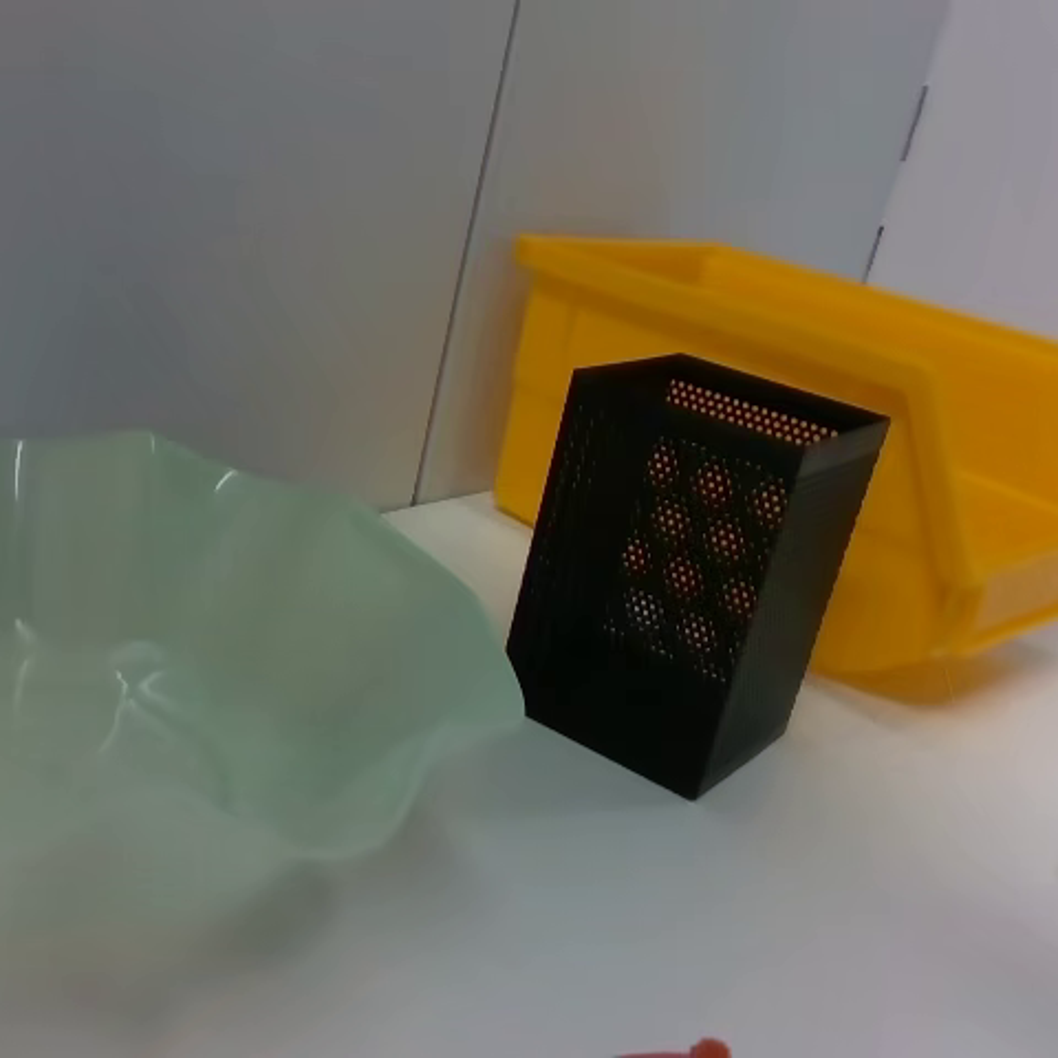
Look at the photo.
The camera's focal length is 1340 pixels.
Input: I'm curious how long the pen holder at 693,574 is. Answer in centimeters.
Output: 13.2
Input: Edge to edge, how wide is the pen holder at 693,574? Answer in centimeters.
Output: 9.3
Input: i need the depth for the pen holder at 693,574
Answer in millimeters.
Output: 380
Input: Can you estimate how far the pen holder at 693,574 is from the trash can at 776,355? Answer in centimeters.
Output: 13.3
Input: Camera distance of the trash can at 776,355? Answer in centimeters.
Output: 47.7
